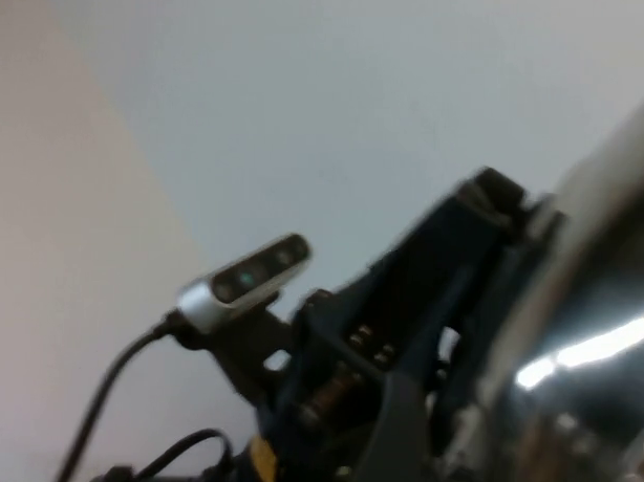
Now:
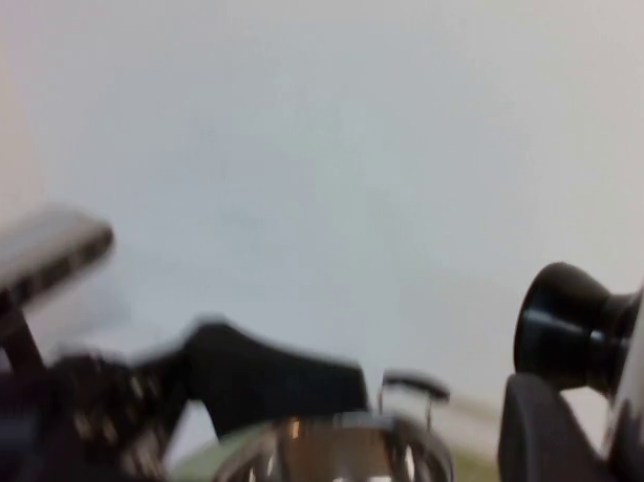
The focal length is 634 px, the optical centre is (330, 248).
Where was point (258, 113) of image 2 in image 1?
[379, 155]
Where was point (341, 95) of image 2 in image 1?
[449, 109]
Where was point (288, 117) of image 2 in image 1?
[407, 148]
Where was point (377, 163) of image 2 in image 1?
[505, 157]
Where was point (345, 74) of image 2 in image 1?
[446, 89]
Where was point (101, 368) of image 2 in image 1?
moved
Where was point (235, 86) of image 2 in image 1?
[351, 139]
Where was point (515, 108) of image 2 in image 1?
[623, 52]
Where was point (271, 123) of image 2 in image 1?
[393, 159]
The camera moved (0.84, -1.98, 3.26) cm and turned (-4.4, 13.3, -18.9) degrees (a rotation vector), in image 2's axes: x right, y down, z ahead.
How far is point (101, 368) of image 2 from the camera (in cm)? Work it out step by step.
In image 1: it moved, so can't triangulate
Depth ~ 23.7 cm
